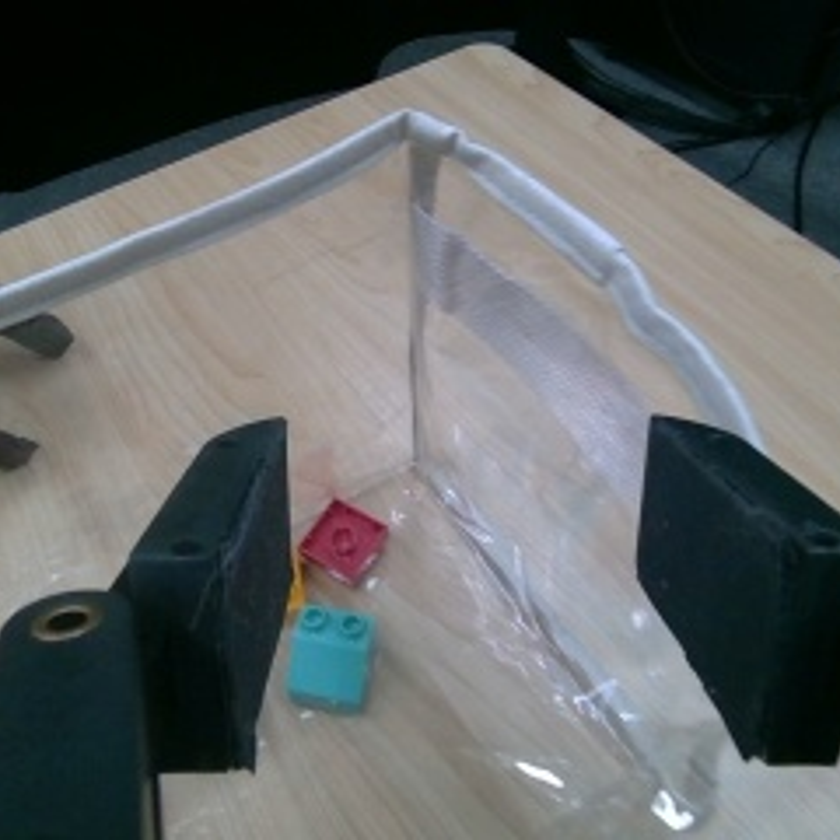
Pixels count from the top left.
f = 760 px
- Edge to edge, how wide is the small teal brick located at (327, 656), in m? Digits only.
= 0.033
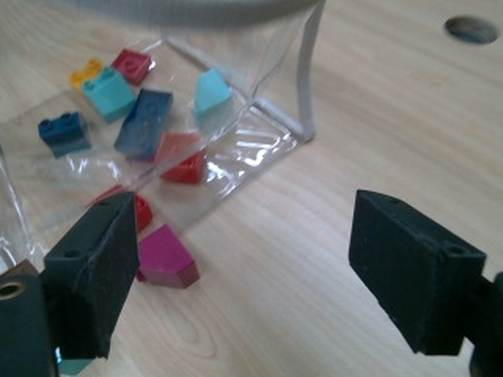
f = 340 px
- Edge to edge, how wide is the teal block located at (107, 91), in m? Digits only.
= 0.036
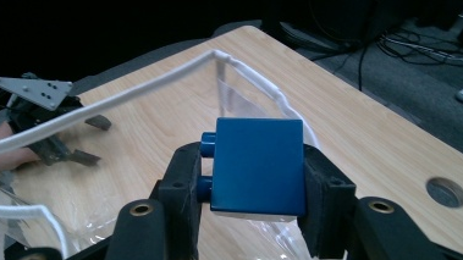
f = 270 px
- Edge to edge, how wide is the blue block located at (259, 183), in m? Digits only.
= 0.030
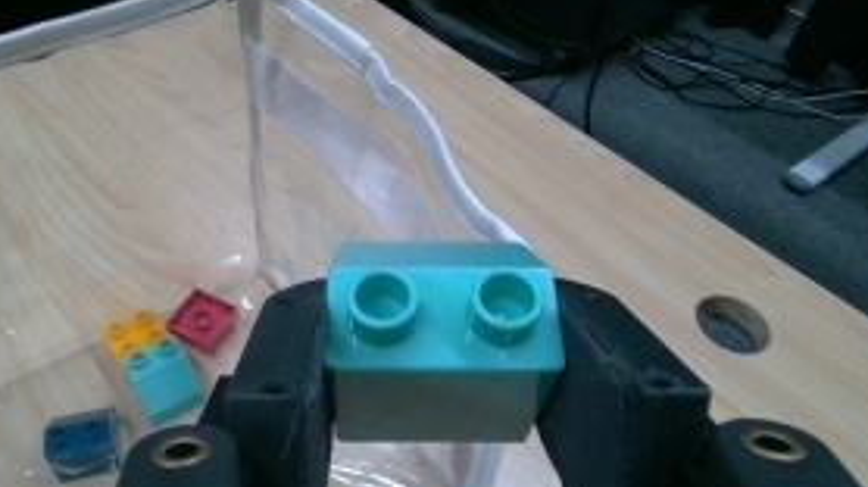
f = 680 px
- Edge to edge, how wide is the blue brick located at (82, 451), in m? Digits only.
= 0.033
